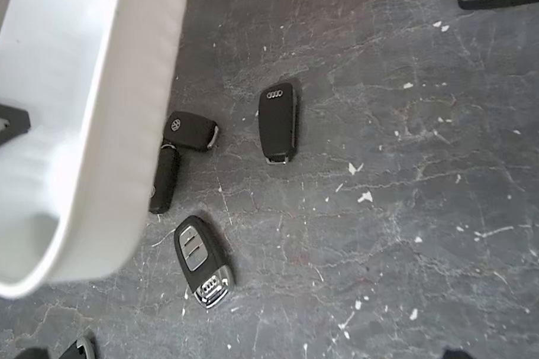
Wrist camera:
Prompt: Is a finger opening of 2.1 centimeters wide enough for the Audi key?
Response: no

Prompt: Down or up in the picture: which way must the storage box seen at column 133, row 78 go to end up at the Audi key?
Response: down

